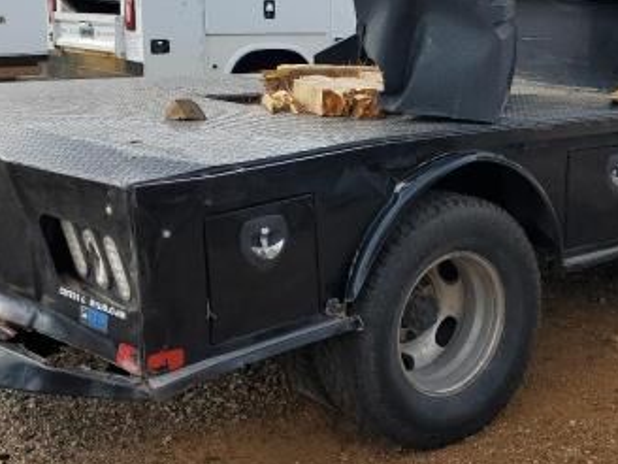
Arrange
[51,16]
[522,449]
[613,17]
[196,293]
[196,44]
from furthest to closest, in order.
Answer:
[51,16] → [196,44] → [613,17] → [522,449] → [196,293]

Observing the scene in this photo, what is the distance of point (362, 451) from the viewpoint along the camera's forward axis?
3436mm

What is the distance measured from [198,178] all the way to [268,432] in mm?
1307

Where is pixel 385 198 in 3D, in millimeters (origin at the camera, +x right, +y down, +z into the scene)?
(235, -101, 3067)

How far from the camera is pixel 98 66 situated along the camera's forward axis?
9.93 m

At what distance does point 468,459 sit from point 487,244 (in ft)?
2.34

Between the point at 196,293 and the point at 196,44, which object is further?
the point at 196,44

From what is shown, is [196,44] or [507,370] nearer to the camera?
[507,370]

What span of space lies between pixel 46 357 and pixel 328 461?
0.97 metres

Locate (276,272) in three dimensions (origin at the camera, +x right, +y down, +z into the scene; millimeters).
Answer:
(-90, 112, 2835)

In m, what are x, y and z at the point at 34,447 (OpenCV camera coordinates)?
(-0.92, 0.72, 3.58)

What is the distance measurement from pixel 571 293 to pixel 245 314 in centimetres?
256

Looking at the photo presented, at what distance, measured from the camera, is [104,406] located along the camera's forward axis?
387 cm

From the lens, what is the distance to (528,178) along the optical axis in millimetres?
3438

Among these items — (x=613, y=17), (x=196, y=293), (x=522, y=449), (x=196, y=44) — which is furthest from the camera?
(x=196, y=44)

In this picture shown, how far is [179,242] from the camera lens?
2632mm

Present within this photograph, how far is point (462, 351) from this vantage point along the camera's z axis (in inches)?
139

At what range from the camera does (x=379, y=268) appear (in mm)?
3079

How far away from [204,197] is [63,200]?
16.3 inches

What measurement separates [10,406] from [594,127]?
2.41 meters

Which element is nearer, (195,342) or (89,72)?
(195,342)

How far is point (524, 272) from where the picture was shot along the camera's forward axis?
3.50 m

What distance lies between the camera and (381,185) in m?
3.05
